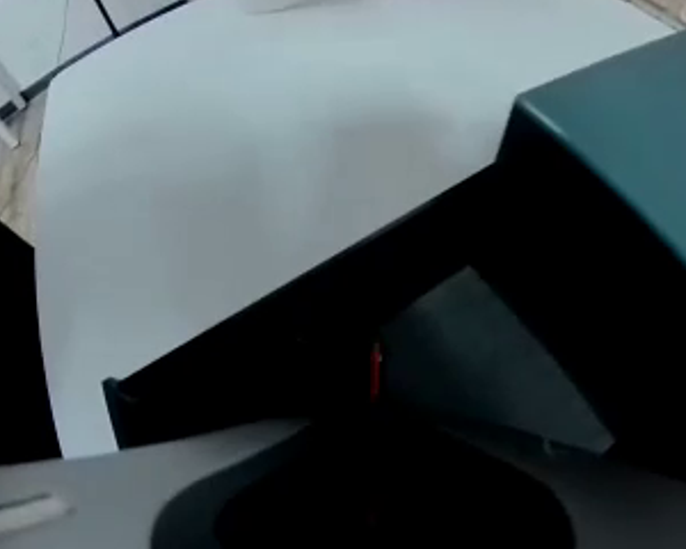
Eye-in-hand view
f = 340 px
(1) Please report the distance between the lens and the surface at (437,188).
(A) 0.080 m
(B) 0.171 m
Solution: B
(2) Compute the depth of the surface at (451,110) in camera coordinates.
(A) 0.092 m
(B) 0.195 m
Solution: B
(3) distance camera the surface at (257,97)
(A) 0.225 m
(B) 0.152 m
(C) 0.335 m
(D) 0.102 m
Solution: A
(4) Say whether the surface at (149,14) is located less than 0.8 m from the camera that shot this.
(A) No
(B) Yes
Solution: A
